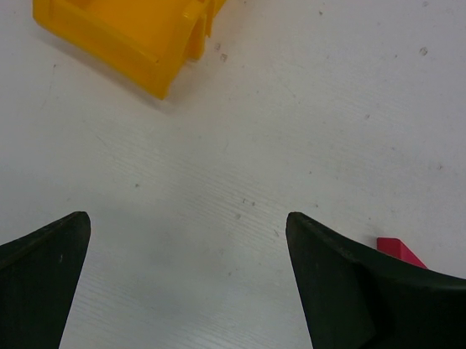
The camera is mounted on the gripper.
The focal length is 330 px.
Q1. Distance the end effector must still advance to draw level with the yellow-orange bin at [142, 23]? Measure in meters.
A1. Close to 0.210 m.

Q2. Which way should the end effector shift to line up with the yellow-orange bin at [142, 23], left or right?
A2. My answer: left.

